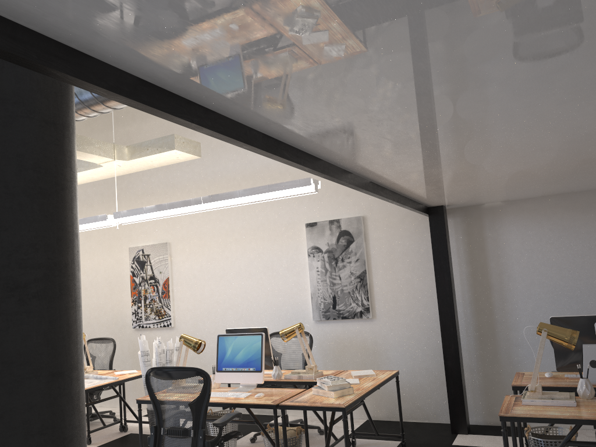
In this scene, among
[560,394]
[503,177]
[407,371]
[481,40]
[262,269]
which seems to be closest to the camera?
[481,40]

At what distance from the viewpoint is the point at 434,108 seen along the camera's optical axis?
2.18 metres

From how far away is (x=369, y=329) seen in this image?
594cm

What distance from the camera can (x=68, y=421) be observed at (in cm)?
211

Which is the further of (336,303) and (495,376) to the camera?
(336,303)

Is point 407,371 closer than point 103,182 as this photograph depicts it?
Yes

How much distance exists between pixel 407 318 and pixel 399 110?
3.97 meters

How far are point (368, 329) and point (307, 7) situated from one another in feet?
16.4

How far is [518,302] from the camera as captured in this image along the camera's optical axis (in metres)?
5.26

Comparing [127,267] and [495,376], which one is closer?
[495,376]

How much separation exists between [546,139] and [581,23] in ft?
4.86

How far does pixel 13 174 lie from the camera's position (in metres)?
2.07

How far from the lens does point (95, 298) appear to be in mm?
7914

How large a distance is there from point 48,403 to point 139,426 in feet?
8.46

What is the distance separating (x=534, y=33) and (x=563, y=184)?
3.39m

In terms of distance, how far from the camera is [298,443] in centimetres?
431

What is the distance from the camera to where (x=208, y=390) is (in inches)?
142

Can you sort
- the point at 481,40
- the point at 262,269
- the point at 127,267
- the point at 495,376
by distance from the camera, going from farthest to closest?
the point at 127,267
the point at 262,269
the point at 495,376
the point at 481,40

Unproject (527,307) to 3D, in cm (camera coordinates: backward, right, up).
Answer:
(-522, 231, -76)

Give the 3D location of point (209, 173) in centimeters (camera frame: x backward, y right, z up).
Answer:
(-708, -121, 80)

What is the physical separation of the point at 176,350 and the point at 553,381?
12.5ft

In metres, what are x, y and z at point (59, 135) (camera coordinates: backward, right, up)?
(-2.23, -1.03, 0.42)

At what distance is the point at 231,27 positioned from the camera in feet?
4.50
